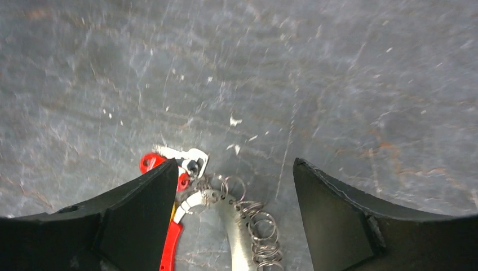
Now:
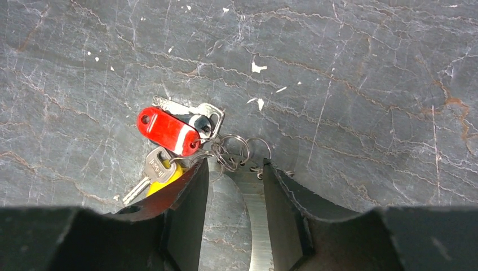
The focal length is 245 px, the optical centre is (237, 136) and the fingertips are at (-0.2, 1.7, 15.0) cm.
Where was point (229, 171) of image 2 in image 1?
[212, 204]
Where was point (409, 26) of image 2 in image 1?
[346, 89]
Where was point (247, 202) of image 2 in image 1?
[227, 230]
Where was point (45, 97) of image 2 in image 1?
[67, 145]
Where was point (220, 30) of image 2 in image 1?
[205, 93]
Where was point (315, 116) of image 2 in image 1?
[280, 158]
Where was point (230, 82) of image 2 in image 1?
[213, 132]
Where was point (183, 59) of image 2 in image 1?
[177, 115]
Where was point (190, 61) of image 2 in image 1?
[183, 116]
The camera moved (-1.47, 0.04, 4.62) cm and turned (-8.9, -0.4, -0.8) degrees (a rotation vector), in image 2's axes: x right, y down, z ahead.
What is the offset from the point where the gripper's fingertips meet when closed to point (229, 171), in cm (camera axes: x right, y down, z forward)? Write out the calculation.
In image 1: (212, 204)
Lens distortion: small
With the camera's turn undone = (212, 204) rotated by (8.9, 0.4, 0.8) degrees = (214, 164)
Shift in x = 214 - 229 = -15 px
Pixels from centre = 214 - 237 = -23 px
Depth = (focal length × move right - pixels from centre × move ahead) / shift = (245 × (-1.47) - (-23) × 4.62) / (-15) = (-360.15 - (-106.26)) / (-15) = -253.89 / (-15) = 16.9 cm
Right of the camera = (x - centre x) × depth / focal length = (229 - 237) × 16.9 / 245 = -0.6 cm
Down from the camera = (y - centre y) × depth / focal length = (171 - 136) × 16.9 / 245 = 2.4 cm
From the fingertips = (right, down, depth) - fingertips = (-0.6, 2.4, 16.9) - (-0.2, 1.7, 15.0) = (-0.4, 0.7, 1.9) cm
Between the fingers? no
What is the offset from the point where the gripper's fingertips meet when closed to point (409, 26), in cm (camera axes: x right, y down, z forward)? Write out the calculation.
In image 1: (346, 89)
Lens distortion: small
With the camera's turn undone = (346, 89) rotated by (8.9, 0.4, 0.8) degrees = (354, 49)
Shift in x = 354 - 409 = -55 px
Pixels from centre = 354 - 237 = 117 px
Depth = (focal length × move right - pixels from centre × move ahead) / shift = (245 × (-1.47) - 117 × 4.62) / (-55) = (-360.15 - 540.54) / (-55) = -900.69 / (-55) = 16.4 cm
Right of the camera ≈ 11.7 cm
Down from the camera ≈ -7.5 cm
From the fingertips = (right, down, depth) - fingertips = (11.7, -7.5, 16.4) - (-0.2, 1.7, 15.0) = (11.9, -9.2, 1.4) cm
Between the fingers? no
